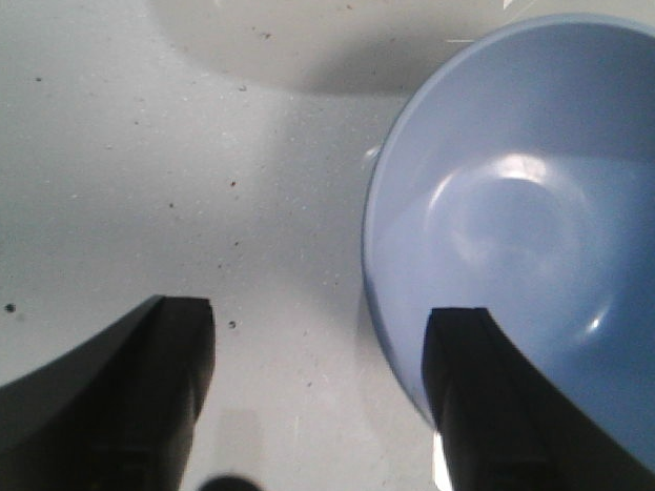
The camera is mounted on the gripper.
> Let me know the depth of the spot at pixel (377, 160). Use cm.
14 cm.
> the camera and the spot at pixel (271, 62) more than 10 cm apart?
Yes
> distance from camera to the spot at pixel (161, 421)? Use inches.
About 3 in.
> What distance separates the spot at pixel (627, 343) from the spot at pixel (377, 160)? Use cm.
It's about 12 cm.
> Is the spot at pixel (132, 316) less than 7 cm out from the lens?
No
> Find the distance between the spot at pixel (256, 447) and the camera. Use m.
About 0.19 m from the camera.
